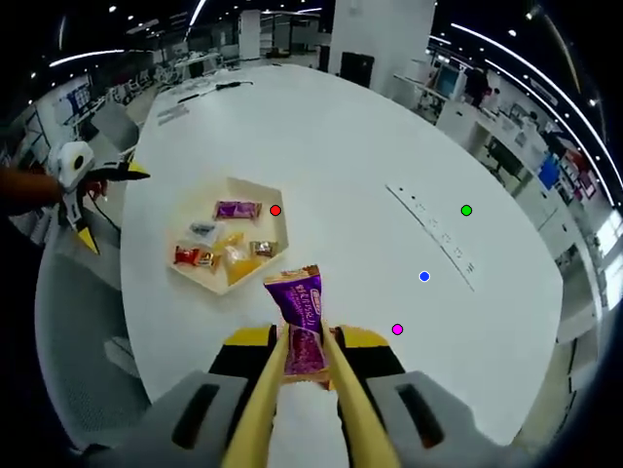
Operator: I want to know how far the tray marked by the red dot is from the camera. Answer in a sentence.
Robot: Looking through the camera, the tray marked by the red dot is about 34.2 centimetres away.
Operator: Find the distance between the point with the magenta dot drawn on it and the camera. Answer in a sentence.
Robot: The point with the magenta dot drawn on it sits 25.6 centimetres from the camera.
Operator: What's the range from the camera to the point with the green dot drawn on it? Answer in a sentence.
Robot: Measured from the camera, the point with the green dot drawn on it is 41.4 centimetres away.
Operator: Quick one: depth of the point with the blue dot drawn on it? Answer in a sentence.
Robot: The depth at the point with the blue dot drawn on it is 30.6 centimetres.
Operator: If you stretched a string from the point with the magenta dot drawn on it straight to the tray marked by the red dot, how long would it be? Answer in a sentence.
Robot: Between the point with the magenta dot drawn on it and the tray marked by the red dot, the distance is 27.0 centimetres.
